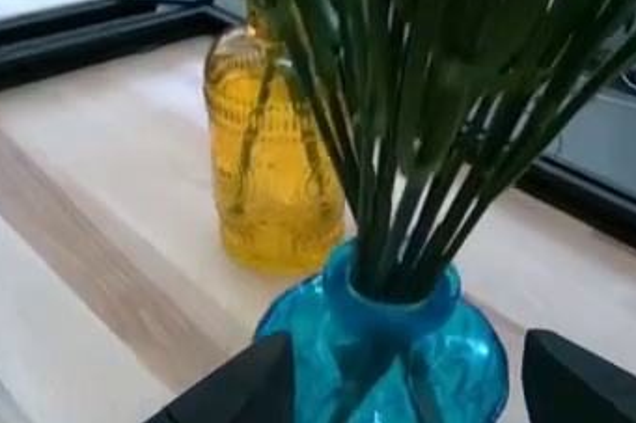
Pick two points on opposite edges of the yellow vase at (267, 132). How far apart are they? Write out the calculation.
Physical size ≈ 11.3 cm
Endpoints: (248, 18), (291, 273)
Size in the image = √((291 − 248)² + (273 − 18)²) = 259 px
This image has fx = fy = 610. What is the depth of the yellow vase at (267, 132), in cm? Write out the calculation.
Depth = focal length × physical size / size in the image = 610 × 11.3 / 259 = 26.6 cm
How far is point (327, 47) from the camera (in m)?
0.090
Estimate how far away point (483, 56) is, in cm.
8.2
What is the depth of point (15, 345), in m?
0.240
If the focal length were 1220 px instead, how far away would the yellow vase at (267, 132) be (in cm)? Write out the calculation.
Depth = focal length × physical size / size in the image = 1220 × 11.3 / 259 = 53.2 cm
